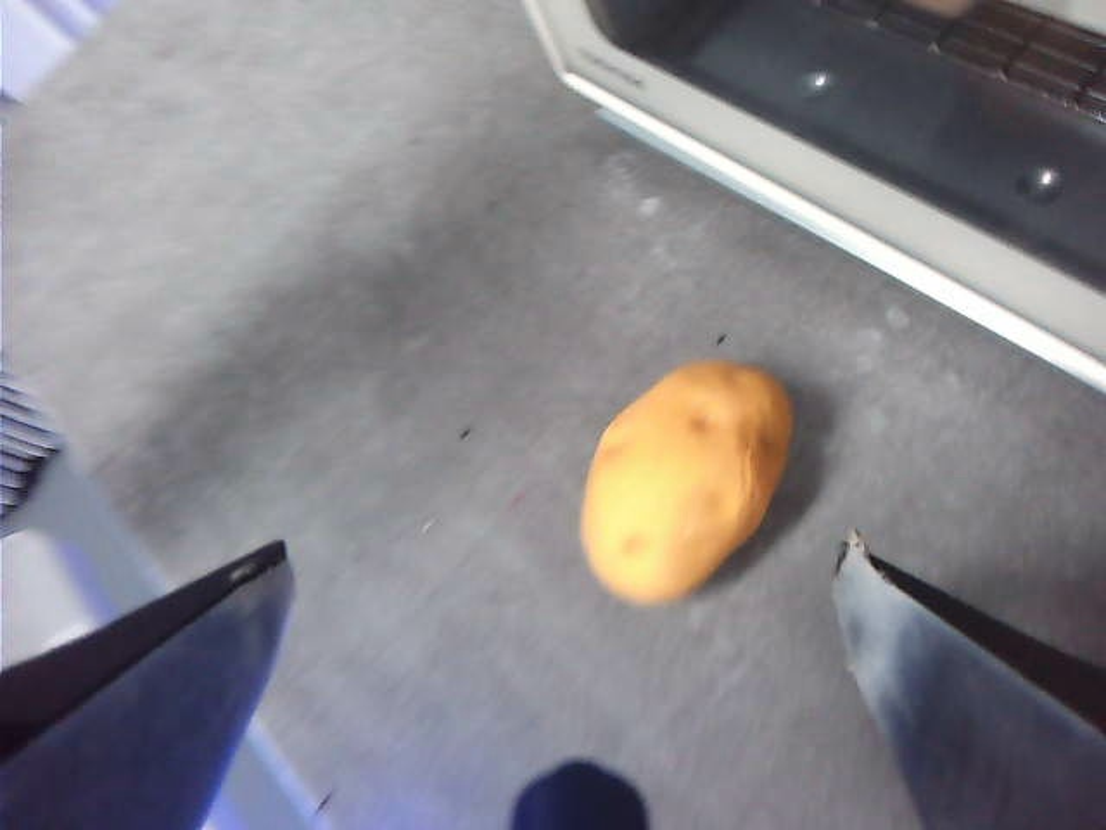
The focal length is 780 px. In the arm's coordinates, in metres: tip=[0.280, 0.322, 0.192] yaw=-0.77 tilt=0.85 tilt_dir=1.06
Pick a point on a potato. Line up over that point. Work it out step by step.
Potato: at (688, 462)
Spot straight below the gripper: (697, 680)
Error right in the picture ≈ 0.009 m
Error up in the picture ≈ 0.064 m
Picture right, in the arm's axes = (cos(yaw), sin(yaw)) = (cos(-0.77), sin(-0.77)) = (0.718, -0.696)
Picture up, in the arm's axes = (-sin(yaw), cos(yaw)) = (0.696, 0.718)
Move = error right × picture right + error up × picture up = 0.009 × (0.718, -0.696) + 0.064 × (0.696, 0.718) = (0.051, 0.040) m
New position = tip + move = (0.280, 0.322) + (0.051, 0.040) = (0.331, 0.362) m
Length of the move = √(0.051² + 0.040²) = 0.065 m
Already lined up (within 0.02 m)? 0.065 ≥ 0.02, so no
